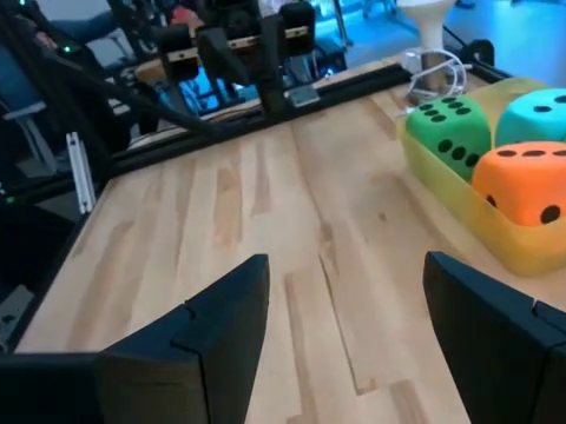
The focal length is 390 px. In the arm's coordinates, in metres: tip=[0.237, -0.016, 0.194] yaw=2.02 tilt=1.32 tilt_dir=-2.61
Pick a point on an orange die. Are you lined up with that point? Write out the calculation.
Orange die: pixel (539, 178)
Going straight down, the gripper lands: below the image
Error right in the image ≈ 0.132 m
Error up in the image ≈ 0.181 m
Image right, in the arm's axes = (cos(yaw), sin(yaw)) = (cos(2.02), sin(2.02)) = (-0.434, 0.901)
Image up, in the arm's axes = (-sin(yaw), cos(yaw)) = (-0.901, -0.434)
Move = error right × image right + error up × image up = 0.132 × (-0.434, 0.901) + 0.181 × (-0.901, -0.434) = (-0.220, 0.040) m
Goal = tip + move = (0.237, -0.016) + (-0.220, 0.040) = (0.017, 0.024) m
Length of the move = √((-0.220)² + 0.040²) = 0.224 m
Lined up (within 0.02 m)? 0.224 ≥ 0.02, so no
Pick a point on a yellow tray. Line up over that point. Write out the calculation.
Yellow tray: pixel (534, 249)
Going straight down, the gripper lands: below the image
Error right in the image ≈ 0.118 m
Error up in the image ≈ 0.155 m
Image right, in the arm's axes = (cos(yaw), sin(yaw)) = (cos(2.02), sin(2.02)) = (-0.434, 0.901)
Image up, in the arm's axes = (-sin(yaw), cos(yaw)) = (-0.901, -0.434)
Move = error right × image right + error up × image up = 0.118 × (-0.434, 0.901) + 0.155 × (-0.901, -0.434) = (-0.191, 0.039) m
Goal = tip + move = (0.237, -0.016) + (-0.191, 0.039) = (0.046, 0.023) m
Length of the move = √((-0.191)² + 0.039²) = 0.195 m
Lined up before moving (within 0.02 m)? 0.195 ≥ 0.02, so no
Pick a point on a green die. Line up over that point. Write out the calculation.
Green die: pixel (447, 123)
Going straight down, the gripper lands: below the image
Error right in the image ≈ 0.097 m
Error up in the image ≈ 0.323 m
Image right, in the arm's axes = (cos(yaw), sin(yaw)) = (cos(2.02), sin(2.02)) = (-0.434, 0.901)
Image up, in the arm's axes = (-sin(yaw), cos(yaw)) = (-0.901, -0.434)
Move = error right × image right + error up × image up = 0.097 × (-0.434, 0.901) + 0.323 × (-0.901, -0.434) = (-0.333, -0.053) m
Goal = tip + move = (0.237, -0.016) + (-0.333, -0.053) = (-0.096, -0.069) m
Length of the move = √((-0.333)² + (-0.053)²) = 0.337 m
Lined up before moving (within 0.02 m)? 0.337 ≥ 0.02, so no
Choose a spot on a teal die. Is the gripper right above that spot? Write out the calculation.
Teal die: pixel (547, 112)
Going straight down, the gripper lands: below the image
Error right in the image ≈ 0.189 m
Error up in the image ≈ 0.292 m
Image right, in the arm's axes = (cos(yaw), sin(yaw)) = (cos(2.02), sin(2.02)) = (-0.434, 0.901)
Image up, in the arm's axes = (-sin(yaw), cos(yaw)) = (-0.901, -0.434)
Move = error right × image right + error up × image up = 0.189 × (-0.434, 0.901) + 0.292 × (-0.901, -0.434) = (-0.345, 0.044) m
Goal = tip + move = (0.237, -0.016) + (-0.345, 0.044) = (-0.108, 0.028) m
Length of the move = √((-0.345)² + 0.044²) = 0.348 m
Lined up (within 0.02 m)? 0.348 ≥ 0.02, so no
